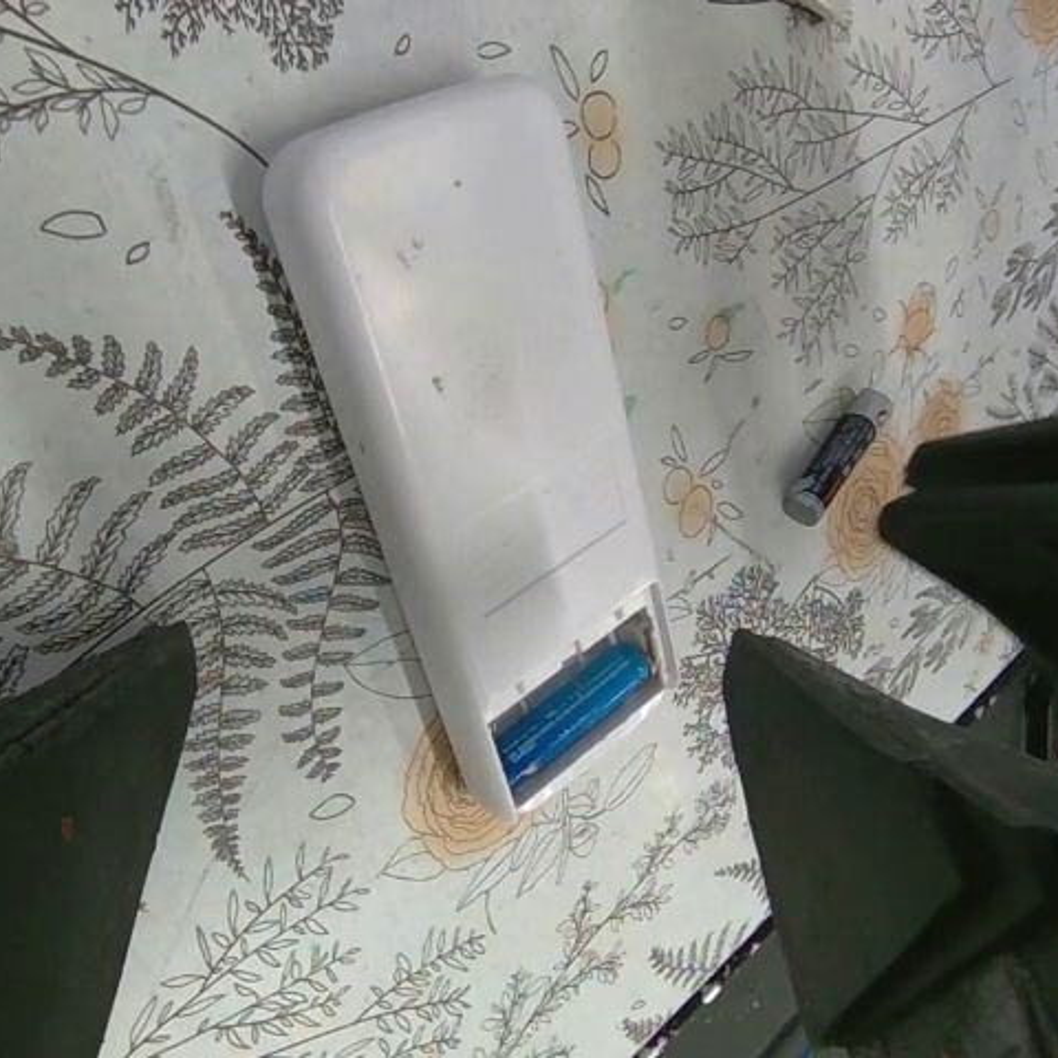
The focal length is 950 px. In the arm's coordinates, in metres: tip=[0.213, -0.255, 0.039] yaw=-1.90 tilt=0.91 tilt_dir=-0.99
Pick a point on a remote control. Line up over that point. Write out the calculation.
Remote control: at (470, 408)
Where the gripper would land: (355, 615)
Gap right in the image ≈ 0.010 m
Gap up in the image ≈ 0.038 m
Image right, in the arm's axes = (cos(yaw), sin(yaw)) = (cos(-1.90), sin(-1.90)) = (-0.323, -0.946)
Image up, in the arm's axes = (-sin(yaw), cos(yaw)) = (0.946, -0.323)
Move = gap right × image right + gap up × image up = 0.010 × (-0.323, -0.946) + 0.038 × (0.946, -0.323) = (0.033, -0.022) m
New position = tip + move = (0.213, -0.255) + (0.033, -0.022) = (0.246, -0.277) m
Distance to move = √(0.033² + (-0.022)²) = 0.040 m
Lined up to begin with (within 0.02 m)? 0.040 ≥ 0.02, so no
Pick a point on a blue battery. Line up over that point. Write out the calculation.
Blue battery: at (574, 710)
Where the gripper would land: (355, 615)
Gap right in the image ≈ 0.044 m
Gap up in the image ≈ -0.025 m
Image right, in the arm's axes = (cos(yaw), sin(yaw)) = (cos(-1.90), sin(-1.90)) = (-0.323, -0.946)
Image up, in the arm's axes = (-sin(yaw), cos(yaw)) = (0.946, -0.323)
Move = gap right × image right + gap up × image up = 0.044 × (-0.323, -0.946) + (-0.025) × (0.946, -0.323) = (-0.038, -0.034) m
New position = tip + move = (0.213, -0.255) + (-0.038, -0.034) = (0.175, -0.289) m
Distance to move = √((-0.038)² + (-0.034)²) = 0.051 m
Lined up to begin with (within 0.02 m)? 0.051 ≥ 0.02, so no
